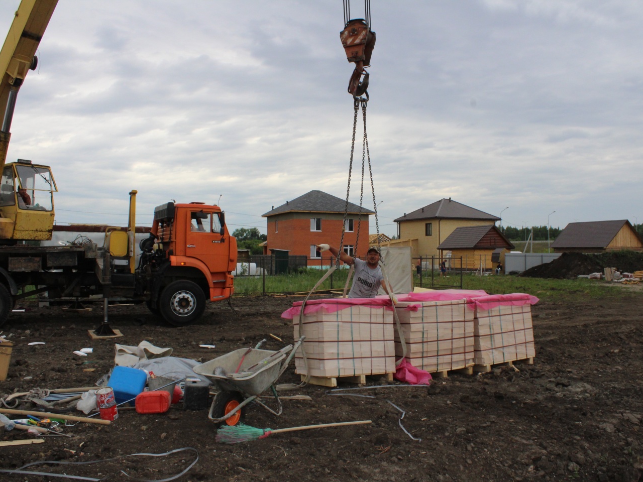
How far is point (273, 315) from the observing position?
49.0 feet

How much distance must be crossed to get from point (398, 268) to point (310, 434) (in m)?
14.1

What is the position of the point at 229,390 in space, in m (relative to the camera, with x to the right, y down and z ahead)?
(-0.91, 1.48, 5.37)

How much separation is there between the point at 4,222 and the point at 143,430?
808cm

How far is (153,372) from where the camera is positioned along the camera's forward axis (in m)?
6.53

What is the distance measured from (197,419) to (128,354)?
2095mm

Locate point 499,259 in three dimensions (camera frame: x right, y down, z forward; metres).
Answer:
(13.86, 1.43, 41.91)

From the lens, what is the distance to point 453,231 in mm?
51158

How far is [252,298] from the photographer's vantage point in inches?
762

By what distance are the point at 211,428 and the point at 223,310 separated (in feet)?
34.8

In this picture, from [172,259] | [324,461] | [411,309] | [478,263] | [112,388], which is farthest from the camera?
[478,263]

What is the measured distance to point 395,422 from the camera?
546cm

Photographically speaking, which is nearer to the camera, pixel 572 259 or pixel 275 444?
pixel 275 444

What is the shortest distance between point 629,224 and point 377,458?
153 ft

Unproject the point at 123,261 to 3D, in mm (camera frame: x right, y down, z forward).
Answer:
(-4690, 495, 12934)

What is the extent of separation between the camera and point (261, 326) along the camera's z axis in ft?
42.0

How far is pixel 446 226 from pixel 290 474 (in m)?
51.1

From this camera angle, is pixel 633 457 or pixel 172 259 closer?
pixel 633 457

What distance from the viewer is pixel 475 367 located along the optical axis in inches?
309

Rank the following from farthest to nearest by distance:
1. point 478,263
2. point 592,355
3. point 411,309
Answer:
1. point 478,263
2. point 592,355
3. point 411,309

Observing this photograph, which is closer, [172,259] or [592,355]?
[592,355]

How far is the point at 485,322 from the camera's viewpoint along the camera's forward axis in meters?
7.76

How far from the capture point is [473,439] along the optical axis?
4.98 meters
